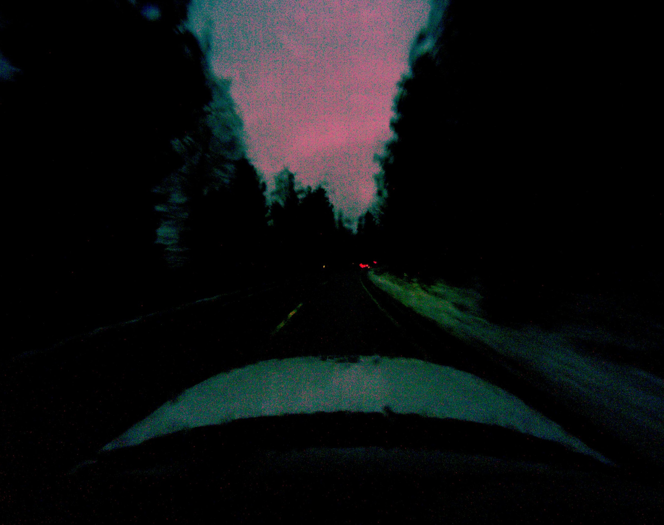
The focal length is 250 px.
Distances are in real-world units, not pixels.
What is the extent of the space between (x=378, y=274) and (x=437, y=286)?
16.4 metres

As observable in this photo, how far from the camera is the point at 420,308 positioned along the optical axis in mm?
7586

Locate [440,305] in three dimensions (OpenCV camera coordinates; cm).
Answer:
(367, 155, 877)

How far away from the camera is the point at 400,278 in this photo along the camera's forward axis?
1757 cm

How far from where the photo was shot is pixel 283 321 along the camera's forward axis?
6.45 meters

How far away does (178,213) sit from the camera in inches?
627

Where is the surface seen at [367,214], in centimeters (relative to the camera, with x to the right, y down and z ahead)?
(483, -718, 3866)

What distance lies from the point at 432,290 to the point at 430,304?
290 cm

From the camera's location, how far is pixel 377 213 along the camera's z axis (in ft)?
125

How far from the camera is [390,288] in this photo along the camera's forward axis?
14.2m

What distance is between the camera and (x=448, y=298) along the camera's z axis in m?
9.48

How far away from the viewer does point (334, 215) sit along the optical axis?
78.4 meters

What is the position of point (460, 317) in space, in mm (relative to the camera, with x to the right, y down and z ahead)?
(3320, 1497, 6658)

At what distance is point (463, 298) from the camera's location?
8779mm

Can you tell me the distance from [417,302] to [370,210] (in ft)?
97.7
